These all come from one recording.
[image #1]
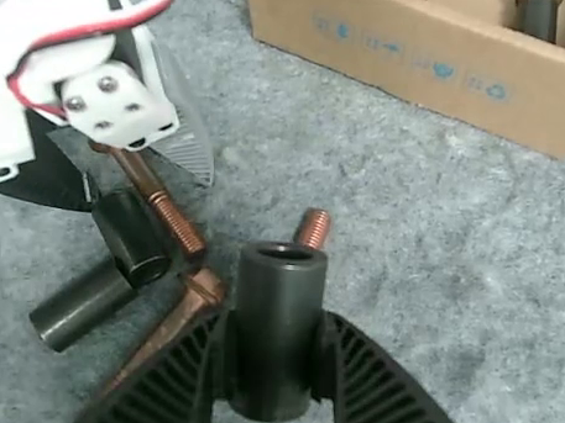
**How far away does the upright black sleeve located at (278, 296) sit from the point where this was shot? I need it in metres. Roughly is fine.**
Somewhere near 0.12 m.

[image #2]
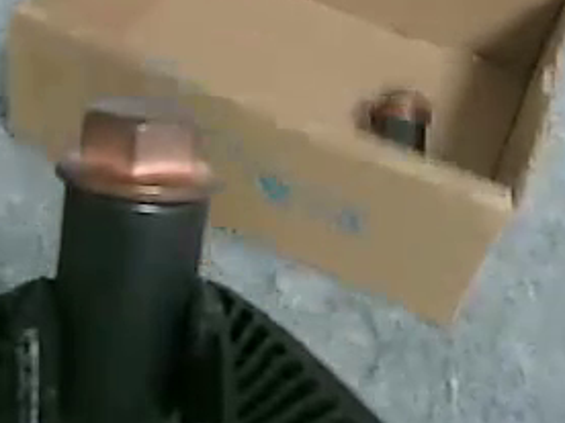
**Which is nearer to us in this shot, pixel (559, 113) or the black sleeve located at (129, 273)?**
The black sleeve located at (129, 273) is the nearer one.

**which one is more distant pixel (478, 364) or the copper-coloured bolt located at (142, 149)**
That would be pixel (478, 364).

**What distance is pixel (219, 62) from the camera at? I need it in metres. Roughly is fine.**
Estimated at 0.34 m.

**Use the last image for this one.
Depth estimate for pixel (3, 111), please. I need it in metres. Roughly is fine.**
Approximately 0.30 m.

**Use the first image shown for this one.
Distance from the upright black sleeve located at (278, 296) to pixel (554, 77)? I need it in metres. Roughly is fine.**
The distance is about 0.14 m.

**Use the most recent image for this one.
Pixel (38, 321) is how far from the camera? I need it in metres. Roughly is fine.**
That's 0.11 m.

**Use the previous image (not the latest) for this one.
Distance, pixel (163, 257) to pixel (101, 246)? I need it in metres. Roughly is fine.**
Approximately 0.03 m.

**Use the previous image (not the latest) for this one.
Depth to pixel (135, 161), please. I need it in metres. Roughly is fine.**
Pixel (135, 161) sits about 0.23 m away.

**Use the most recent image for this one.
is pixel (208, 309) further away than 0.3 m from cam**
No.

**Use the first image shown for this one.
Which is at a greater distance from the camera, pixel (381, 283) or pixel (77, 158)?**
Pixel (77, 158) is the more distant one.

